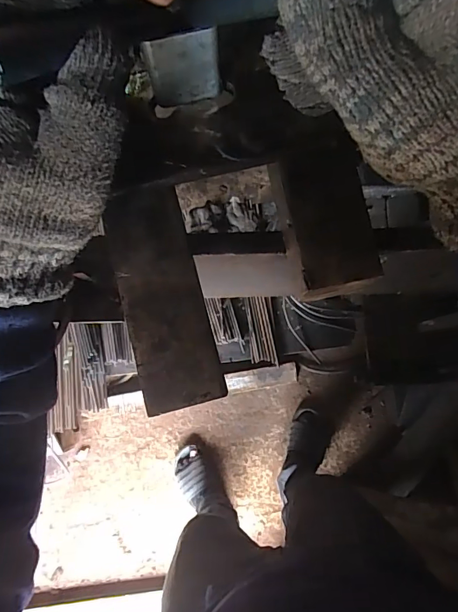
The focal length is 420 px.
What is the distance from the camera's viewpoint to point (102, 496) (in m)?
1.21

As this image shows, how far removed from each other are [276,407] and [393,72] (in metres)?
1.13

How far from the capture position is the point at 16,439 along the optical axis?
0.810ft

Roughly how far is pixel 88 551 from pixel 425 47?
1.38 m

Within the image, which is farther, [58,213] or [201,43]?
[201,43]

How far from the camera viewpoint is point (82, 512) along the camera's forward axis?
1200 millimetres

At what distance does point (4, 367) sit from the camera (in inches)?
8.28

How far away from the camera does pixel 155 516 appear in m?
1.19

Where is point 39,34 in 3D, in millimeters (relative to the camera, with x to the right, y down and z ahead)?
(-74, -106, 164)

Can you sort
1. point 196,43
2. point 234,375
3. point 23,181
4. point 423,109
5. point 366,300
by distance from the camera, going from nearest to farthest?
point 423,109 < point 23,181 < point 196,43 < point 366,300 < point 234,375

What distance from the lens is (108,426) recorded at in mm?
1226

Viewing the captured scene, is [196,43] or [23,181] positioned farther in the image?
[196,43]

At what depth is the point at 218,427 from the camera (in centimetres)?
121.5

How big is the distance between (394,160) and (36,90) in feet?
0.48

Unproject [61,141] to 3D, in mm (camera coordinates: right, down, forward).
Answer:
(-68, -67, 170)

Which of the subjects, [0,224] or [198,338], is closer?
[0,224]

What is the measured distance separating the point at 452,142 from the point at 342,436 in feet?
3.80

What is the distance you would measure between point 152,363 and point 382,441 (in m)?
1.08

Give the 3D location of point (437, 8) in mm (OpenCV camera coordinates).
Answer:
(68, -96, 137)

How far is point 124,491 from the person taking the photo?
1.21m

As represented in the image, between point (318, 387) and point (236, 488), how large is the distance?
14.53 inches

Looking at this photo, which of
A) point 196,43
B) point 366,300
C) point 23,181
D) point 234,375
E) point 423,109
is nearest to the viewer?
point 423,109

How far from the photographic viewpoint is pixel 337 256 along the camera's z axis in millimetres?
259
